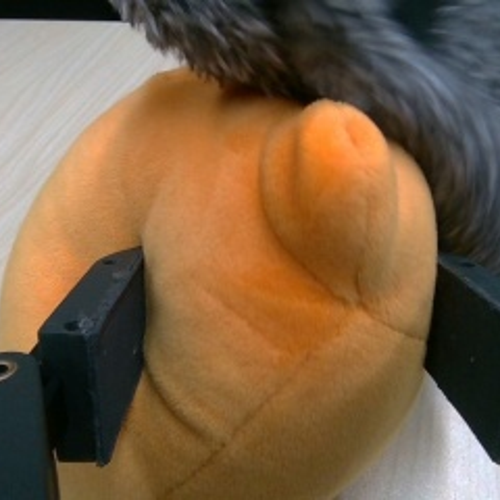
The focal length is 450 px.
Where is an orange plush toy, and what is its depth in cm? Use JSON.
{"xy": [265, 194], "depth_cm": 9.1}
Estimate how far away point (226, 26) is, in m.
0.097
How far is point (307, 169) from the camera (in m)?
0.072
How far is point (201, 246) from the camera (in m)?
0.083
